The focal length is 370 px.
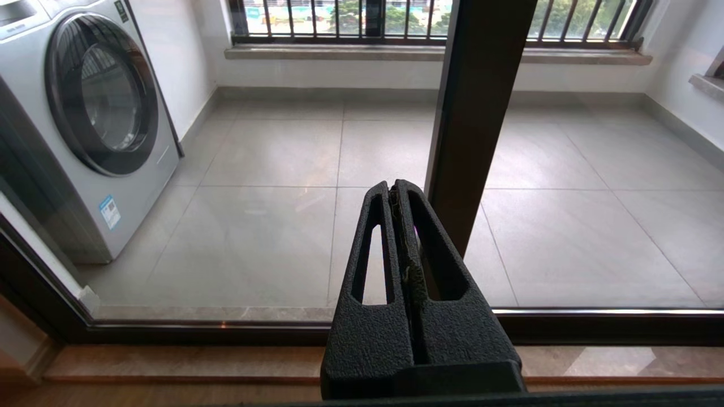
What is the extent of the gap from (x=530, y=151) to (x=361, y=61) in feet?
3.733

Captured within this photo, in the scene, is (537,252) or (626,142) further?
(626,142)

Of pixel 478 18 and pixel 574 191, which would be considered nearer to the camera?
pixel 478 18

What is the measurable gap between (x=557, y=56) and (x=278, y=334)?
221.5 centimetres

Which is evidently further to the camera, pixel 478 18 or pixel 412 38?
pixel 412 38

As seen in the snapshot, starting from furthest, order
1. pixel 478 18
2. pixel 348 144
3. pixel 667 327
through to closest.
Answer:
pixel 348 144 → pixel 667 327 → pixel 478 18

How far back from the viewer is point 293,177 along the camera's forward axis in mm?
1717

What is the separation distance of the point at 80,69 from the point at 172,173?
65.6 cm

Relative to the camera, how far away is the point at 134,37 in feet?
4.127

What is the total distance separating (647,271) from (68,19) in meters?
2.061

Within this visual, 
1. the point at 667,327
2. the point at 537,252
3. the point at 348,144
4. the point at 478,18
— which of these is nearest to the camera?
the point at 478,18

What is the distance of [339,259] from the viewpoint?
137.2 cm

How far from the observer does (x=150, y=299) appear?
118.9cm

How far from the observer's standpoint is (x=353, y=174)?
5.815 ft

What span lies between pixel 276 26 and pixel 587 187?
208.4cm

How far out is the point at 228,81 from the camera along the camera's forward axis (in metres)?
2.288

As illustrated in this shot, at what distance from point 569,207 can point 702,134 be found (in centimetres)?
105.7

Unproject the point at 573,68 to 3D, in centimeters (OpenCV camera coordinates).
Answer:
(128.0, -82.9, 219.9)

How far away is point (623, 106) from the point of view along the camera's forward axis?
2228 mm

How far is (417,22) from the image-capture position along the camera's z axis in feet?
7.622

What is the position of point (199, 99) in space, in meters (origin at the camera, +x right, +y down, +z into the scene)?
(-0.892, -0.569, 1.979)

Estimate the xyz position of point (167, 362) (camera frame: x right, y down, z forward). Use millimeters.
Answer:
(-536, 433, 990)

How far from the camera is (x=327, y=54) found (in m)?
2.283
